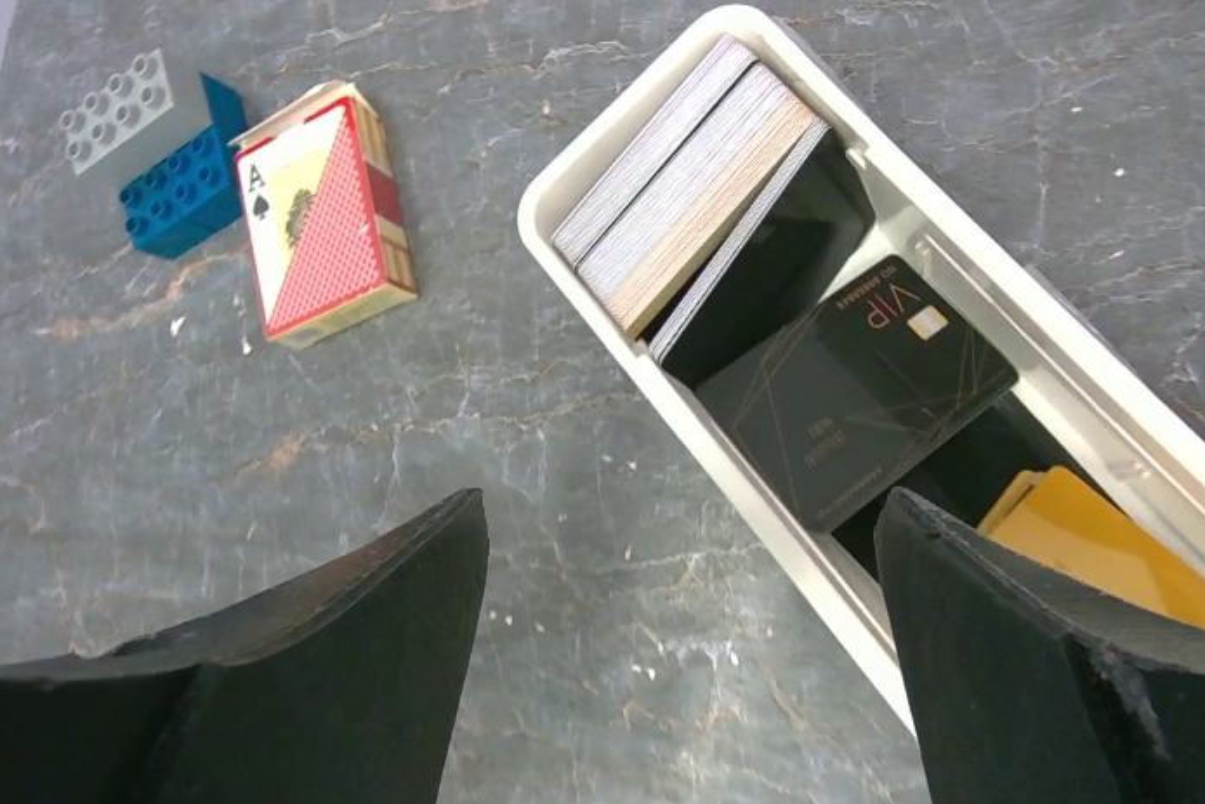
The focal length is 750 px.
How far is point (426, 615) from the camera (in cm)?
11.2
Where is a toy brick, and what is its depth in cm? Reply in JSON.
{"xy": [179, 200], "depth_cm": 33.9}
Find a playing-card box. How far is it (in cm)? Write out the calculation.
Pixel: (322, 204)
Edges: (301, 98), (343, 329)
Size in the image = sqrt((343 - 301)**2 + (329 - 98)**2) = 235 px
Physical size ~ 10.3 cm
Depth = focal length * physical size / size in the image = 750 * 10.3 / 235 = 32.9 cm
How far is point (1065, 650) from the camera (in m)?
0.07
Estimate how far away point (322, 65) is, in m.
0.35
